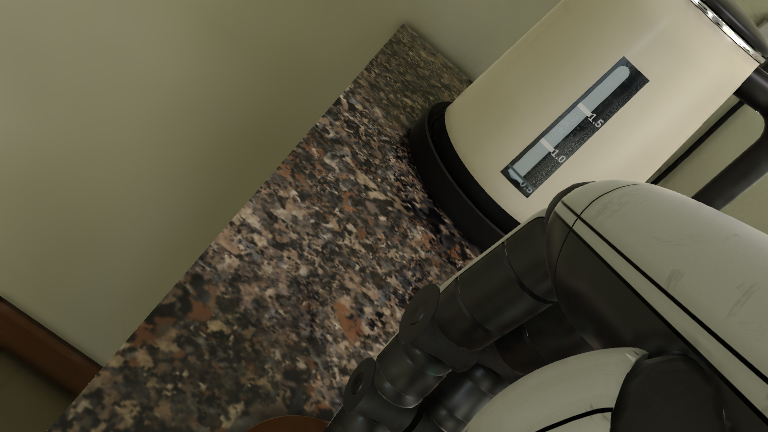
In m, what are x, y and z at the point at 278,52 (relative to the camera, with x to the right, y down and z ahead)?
(-0.123, -0.191, 0.748)

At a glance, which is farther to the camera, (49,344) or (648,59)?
(49,344)

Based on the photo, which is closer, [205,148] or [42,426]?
[205,148]

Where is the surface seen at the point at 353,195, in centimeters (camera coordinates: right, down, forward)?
(-2.0, -1.3, 41.8)

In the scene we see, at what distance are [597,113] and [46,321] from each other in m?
1.01

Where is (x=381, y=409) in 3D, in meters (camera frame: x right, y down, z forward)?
(-0.001, 0.066, 0.218)

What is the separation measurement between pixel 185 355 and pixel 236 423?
0.04 meters

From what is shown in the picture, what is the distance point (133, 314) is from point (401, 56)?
661 millimetres

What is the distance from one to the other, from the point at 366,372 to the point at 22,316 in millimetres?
1060

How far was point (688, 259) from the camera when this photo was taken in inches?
4.37

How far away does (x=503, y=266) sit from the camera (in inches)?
7.18

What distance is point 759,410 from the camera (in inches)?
3.27

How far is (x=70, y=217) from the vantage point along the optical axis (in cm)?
95.7

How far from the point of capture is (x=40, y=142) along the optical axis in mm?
899

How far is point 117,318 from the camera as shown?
3.424ft

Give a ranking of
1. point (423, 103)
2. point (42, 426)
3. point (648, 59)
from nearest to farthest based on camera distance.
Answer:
1. point (648, 59)
2. point (423, 103)
3. point (42, 426)

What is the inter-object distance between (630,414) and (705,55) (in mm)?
368

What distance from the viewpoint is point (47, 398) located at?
1124 millimetres

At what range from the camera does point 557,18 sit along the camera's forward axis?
44.9 centimetres

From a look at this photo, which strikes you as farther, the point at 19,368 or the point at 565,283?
the point at 19,368

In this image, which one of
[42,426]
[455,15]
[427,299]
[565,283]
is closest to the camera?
[565,283]

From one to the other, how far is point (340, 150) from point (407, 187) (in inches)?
2.30

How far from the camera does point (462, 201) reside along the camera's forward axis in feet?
1.52
